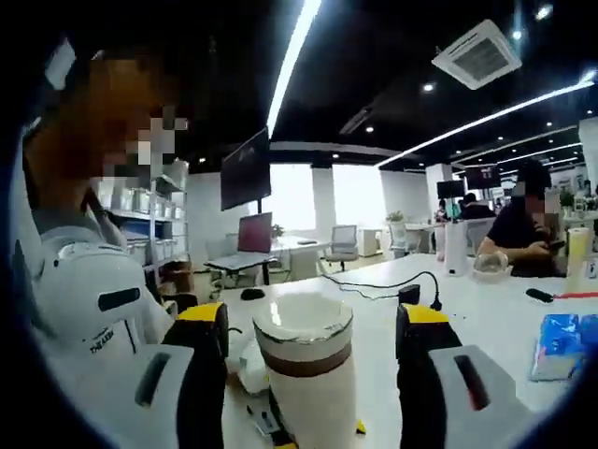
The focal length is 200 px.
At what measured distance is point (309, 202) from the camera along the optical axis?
511.5cm

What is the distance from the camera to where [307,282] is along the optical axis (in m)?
0.88

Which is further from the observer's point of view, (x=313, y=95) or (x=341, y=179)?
(x=341, y=179)

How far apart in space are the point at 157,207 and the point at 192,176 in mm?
2659

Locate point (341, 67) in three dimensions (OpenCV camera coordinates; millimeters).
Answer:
(435, -2053, 2081)

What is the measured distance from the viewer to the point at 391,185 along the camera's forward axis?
5722 mm

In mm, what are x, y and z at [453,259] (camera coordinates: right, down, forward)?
(598, 169, 646)

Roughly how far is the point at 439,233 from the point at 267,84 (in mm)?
2792

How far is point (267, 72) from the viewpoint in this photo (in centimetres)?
206.6

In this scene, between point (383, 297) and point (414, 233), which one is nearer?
point (383, 297)

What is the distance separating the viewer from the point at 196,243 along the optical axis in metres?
4.09

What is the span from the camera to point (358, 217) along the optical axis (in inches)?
217.80

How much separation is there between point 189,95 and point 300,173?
3467 mm

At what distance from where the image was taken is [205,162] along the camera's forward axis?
4363 mm

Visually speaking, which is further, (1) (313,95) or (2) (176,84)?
(1) (313,95)

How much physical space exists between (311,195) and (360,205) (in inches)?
59.09

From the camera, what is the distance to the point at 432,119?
3.15 metres
